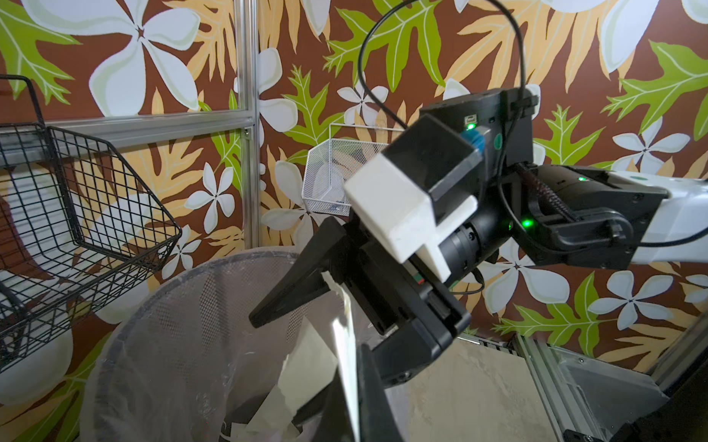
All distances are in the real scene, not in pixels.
(1) Please give distance of pixel [320, 373] from pixel [128, 373]. A rough figure will do. Use a full sentence.
Solution: The direct distance between pixel [320, 373] and pixel [128, 373] works out to 17 cm.
(2) Please verify whether the lens is less than 61 cm from pixel [83, 26].
Solution: Yes
(3) Which object lies further away from the lens, pixel [233, 35] or pixel [128, 373]? Use a full sentence.
Solution: Looking at pixel [233, 35] and pixel [128, 373], the one further back is pixel [233, 35].
(4) Which of pixel [498, 146] and pixel [89, 271] is at the front, depth-wise? Use a full sentence.
Solution: In the comparison between pixel [498, 146] and pixel [89, 271], the closer to the camera is pixel [498, 146].
(5) When you look at this photo, can you tell me which of the two, pixel [53, 418] or pixel [320, 373], is positioned farther away from the camera that took it? Use a full sentence.
Solution: Of pixel [53, 418] and pixel [320, 373], the one sitting further away is pixel [53, 418].
(6) How far off is pixel [53, 418] from pixel [83, 26]? A rough figure will do. Use a full sentence.
Solution: The vector from pixel [83, 26] to pixel [53, 418] has a length of 47 cm.
(7) Not the pixel distance, the real one: how far is pixel [89, 271] from pixel [233, 35]? A rough figure will do. Use a full sentence.
Solution: Going straight from pixel [89, 271] to pixel [233, 35] covers 46 cm.
